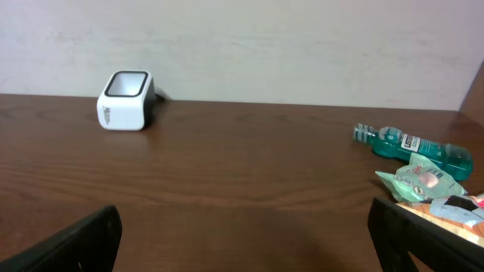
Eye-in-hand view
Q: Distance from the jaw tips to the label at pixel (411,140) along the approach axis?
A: ~0.303 meters
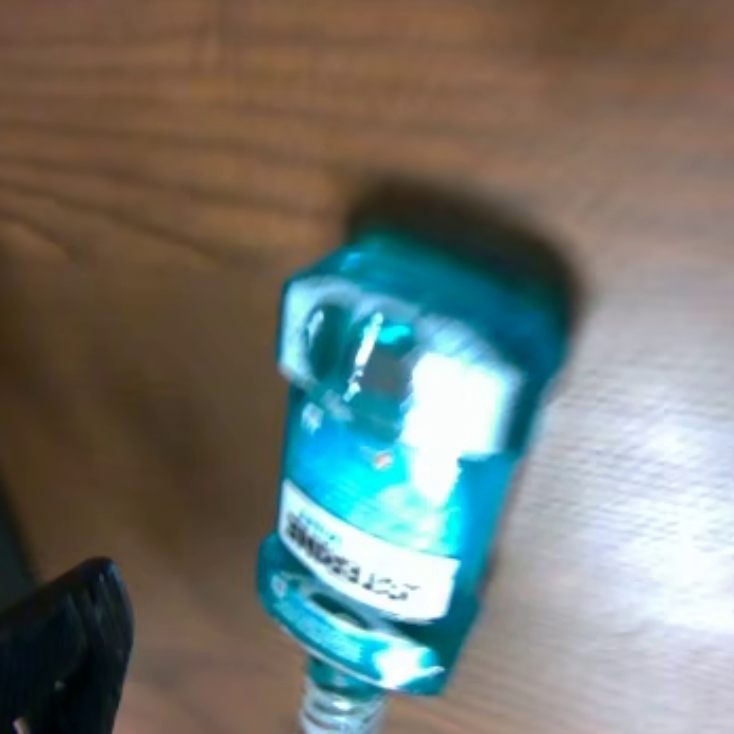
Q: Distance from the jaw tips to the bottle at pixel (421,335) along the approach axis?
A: ~0.082 meters
